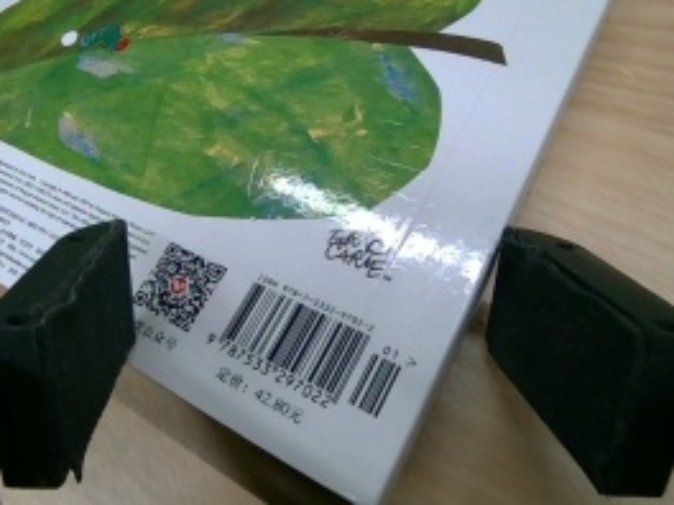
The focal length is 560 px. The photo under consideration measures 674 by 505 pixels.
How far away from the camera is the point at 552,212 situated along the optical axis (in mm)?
122

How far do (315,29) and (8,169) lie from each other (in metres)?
0.08

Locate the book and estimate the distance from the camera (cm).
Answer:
[236,128], 11.1 cm

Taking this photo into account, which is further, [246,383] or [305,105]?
[305,105]

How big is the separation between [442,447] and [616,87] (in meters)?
0.09

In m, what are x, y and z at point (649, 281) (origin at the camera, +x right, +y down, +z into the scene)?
(0.059, 0.006, 0.115)

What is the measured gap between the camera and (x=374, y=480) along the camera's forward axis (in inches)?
3.25

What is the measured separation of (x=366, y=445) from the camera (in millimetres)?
84

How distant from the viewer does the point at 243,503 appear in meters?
0.10

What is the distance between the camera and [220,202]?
0.335 feet

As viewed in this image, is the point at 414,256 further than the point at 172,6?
No

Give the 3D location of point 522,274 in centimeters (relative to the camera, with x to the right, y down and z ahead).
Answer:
(2.7, 0.3, 8.7)

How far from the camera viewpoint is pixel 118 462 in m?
0.11

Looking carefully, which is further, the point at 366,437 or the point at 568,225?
the point at 568,225

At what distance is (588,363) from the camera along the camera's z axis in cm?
7.5

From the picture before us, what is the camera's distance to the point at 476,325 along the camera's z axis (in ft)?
0.36

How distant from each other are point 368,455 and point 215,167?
0.06 meters
